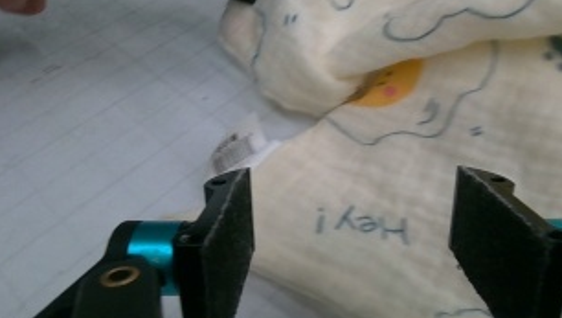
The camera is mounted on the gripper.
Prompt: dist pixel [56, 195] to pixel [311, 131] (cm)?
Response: 10.3 centimeters

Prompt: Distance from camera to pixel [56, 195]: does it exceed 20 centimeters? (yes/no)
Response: no

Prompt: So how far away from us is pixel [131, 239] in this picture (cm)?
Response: 8.0 centimeters

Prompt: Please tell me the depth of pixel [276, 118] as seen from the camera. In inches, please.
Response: 6.9 inches

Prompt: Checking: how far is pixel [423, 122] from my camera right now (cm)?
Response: 15.2 centimeters

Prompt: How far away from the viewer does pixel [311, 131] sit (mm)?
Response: 170 millimeters

